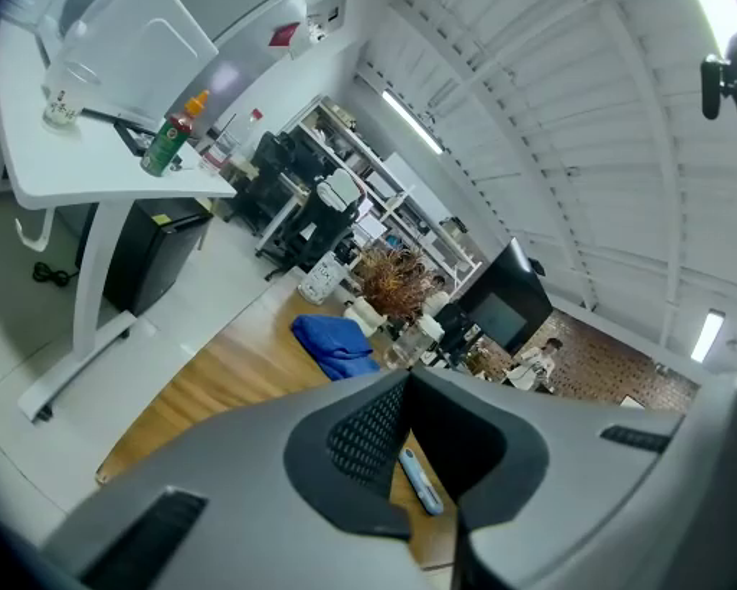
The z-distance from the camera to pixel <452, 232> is 3.59 metres.
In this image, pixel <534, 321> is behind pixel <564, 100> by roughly 0.95 metres.
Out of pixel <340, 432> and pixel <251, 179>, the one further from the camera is pixel <251, 179>.
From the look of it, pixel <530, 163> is 1.80 metres from the camera.
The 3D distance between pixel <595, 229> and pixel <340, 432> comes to 3.42 metres.
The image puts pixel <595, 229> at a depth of 1.77 metres.
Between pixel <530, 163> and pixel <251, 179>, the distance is 3.14 metres.
